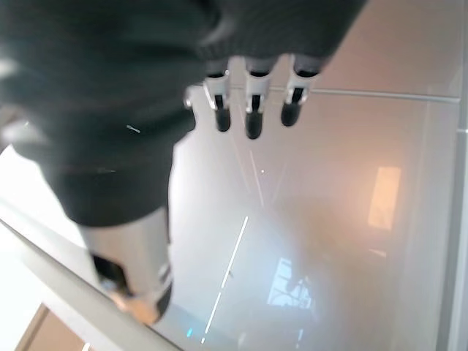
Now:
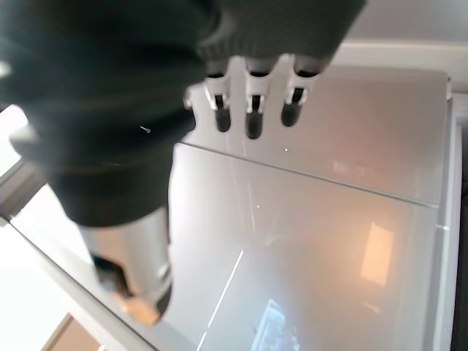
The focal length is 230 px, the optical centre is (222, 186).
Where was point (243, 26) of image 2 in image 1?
on the gripper
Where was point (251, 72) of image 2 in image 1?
on the gripper
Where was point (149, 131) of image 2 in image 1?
on the gripper
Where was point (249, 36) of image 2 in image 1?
on the gripper
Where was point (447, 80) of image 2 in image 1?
out of view
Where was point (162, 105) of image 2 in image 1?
on the gripper
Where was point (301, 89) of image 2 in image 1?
on the gripper
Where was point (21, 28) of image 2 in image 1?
on the gripper
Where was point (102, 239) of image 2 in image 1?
on the gripper
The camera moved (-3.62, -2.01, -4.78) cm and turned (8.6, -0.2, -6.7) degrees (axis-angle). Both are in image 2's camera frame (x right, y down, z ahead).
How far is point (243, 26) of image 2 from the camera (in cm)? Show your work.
Match in image 1: it moves with the camera, so can't triangulate
Estimated depth: about 6.0 cm
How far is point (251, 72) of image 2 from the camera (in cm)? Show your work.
Match in image 1: it moves with the camera, so can't triangulate
Estimated depth: about 14.5 cm
